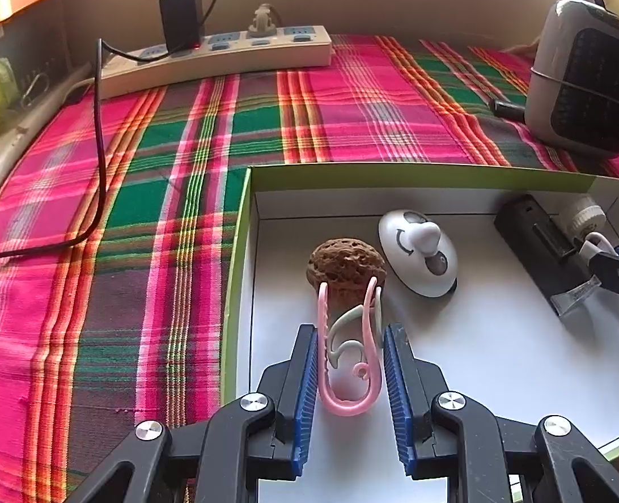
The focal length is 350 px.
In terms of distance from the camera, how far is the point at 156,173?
21.3cm

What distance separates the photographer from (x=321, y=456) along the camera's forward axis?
111 mm

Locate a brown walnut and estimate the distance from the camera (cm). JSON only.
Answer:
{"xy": [344, 270], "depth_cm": 13.2}

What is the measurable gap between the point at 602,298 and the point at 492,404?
10.0 centimetres

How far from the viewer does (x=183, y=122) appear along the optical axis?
10.00 inches

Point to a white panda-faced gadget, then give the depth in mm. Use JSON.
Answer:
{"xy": [415, 252], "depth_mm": 140}

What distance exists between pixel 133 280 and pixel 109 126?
0.182 m

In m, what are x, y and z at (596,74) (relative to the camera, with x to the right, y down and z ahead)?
(0.213, -0.136, 0.172)

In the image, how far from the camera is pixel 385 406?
12.2 cm

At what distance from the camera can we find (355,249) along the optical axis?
0.134 m

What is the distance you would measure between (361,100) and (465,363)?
0.730 feet

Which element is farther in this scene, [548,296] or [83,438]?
[548,296]

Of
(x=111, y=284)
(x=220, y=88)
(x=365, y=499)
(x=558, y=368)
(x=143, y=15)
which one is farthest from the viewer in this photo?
(x=143, y=15)

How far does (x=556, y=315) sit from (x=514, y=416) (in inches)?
2.36

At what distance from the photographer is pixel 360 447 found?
112 mm

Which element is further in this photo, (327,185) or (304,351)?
(327,185)

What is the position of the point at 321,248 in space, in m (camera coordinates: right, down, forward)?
(0.005, -0.001, 0.138)

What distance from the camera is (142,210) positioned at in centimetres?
19.2

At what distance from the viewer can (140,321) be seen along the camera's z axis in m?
0.149

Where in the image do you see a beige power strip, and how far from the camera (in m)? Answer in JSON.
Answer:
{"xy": [214, 56], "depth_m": 0.294}
